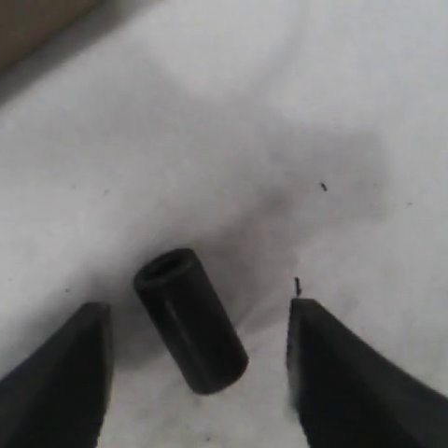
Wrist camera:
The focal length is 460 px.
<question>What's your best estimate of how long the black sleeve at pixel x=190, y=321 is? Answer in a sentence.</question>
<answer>In the real world, the longest dimension of the black sleeve at pixel x=190, y=321 is about 1.6 in.</answer>
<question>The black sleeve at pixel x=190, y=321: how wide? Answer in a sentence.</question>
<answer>The black sleeve at pixel x=190, y=321 is roughly 0.7 in across.</answer>
